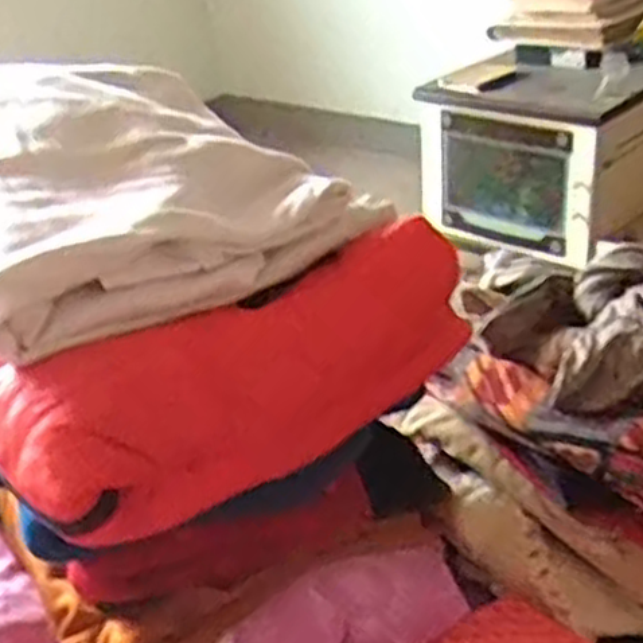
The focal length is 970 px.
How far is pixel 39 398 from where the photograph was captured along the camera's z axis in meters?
0.413

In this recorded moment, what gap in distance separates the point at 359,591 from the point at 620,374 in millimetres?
191

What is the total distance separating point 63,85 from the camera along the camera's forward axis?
553 millimetres

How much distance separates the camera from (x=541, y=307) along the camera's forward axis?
0.617 m

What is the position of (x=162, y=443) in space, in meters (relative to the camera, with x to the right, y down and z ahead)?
(-0.069, 0.052, 0.414)

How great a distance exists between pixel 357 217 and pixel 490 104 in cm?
155.2

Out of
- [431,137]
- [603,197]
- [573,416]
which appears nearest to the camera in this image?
[573,416]

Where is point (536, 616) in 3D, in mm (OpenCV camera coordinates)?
(123, 169, 549)

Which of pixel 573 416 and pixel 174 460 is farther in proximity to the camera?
pixel 573 416

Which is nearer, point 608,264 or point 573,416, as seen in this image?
point 573,416

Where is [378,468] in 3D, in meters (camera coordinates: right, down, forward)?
(0.033, 0.086, 0.563)

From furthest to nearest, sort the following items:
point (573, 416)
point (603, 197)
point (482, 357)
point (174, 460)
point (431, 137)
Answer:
point (603, 197) > point (431, 137) > point (482, 357) > point (573, 416) > point (174, 460)

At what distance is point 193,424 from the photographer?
42.0cm

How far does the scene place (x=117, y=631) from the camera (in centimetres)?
50.6

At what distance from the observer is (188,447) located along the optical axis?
0.423 m

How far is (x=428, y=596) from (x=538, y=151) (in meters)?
1.515

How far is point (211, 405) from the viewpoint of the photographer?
0.421 meters

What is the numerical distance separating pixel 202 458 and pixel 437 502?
206 mm

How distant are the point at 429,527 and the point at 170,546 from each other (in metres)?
0.162

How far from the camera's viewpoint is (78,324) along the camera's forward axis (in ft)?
1.468

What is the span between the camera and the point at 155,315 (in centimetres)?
45.5

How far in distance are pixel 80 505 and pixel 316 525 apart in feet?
0.559

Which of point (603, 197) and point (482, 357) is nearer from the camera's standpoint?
point (482, 357)
